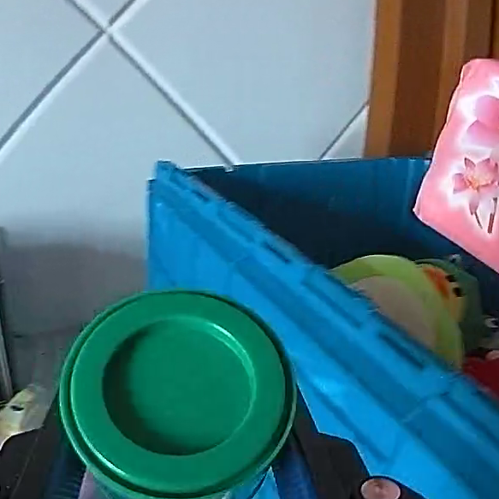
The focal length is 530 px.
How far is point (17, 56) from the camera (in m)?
0.604
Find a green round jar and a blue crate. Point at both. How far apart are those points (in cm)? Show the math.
Green round jar: pixel (177, 398), depth: about 8.8 cm
Blue crate: pixel (258, 236), depth: about 33.6 cm
Gap in the image plane: about 6.6 cm
Depth gap = 33.6 - 8.8 = 24.8 cm
Total distance = sqrt(gap in the image plane^2 + depth gap^2) = sqrt(6.6^2 + 24.8^2) = 25.7 cm
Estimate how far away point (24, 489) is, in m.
0.077
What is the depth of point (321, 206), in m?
0.583
